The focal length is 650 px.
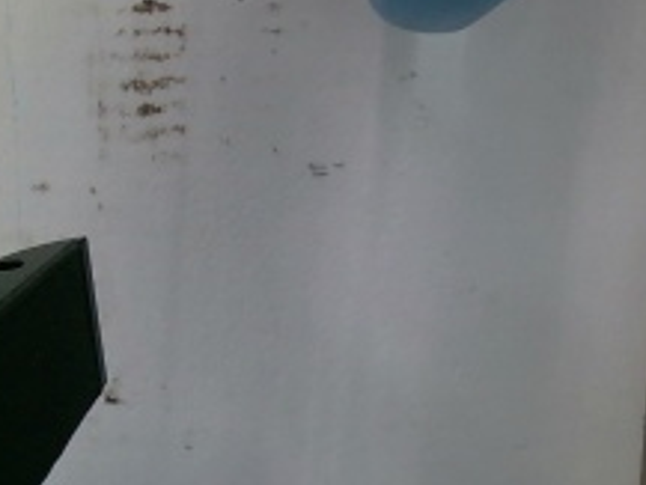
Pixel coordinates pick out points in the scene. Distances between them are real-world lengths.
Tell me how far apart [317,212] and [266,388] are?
8.6 centimetres

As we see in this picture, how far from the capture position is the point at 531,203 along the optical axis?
0.977 feet

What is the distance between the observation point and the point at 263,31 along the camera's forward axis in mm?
290

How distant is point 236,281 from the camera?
0.987 ft

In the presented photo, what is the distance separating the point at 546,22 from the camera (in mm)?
290

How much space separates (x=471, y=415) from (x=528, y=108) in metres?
0.147

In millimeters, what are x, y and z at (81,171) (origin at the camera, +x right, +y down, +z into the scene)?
(-109, -32, 296)

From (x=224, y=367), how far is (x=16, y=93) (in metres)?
0.155

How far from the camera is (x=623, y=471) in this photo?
1.016ft

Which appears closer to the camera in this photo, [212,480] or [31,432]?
[31,432]

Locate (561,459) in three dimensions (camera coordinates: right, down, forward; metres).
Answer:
(0.116, 0.106, 0.309)

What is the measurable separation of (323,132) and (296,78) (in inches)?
1.05

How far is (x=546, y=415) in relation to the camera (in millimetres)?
307

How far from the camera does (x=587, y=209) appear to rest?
0.298 m

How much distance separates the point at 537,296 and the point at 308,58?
15.3 centimetres

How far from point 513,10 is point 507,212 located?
92mm

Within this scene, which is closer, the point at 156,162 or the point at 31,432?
the point at 31,432

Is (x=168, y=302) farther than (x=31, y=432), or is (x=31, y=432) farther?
(x=168, y=302)

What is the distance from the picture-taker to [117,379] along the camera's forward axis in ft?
1.000

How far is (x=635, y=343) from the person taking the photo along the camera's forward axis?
0.304m

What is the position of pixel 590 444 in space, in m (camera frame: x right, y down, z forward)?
(0.131, 0.099, 0.308)
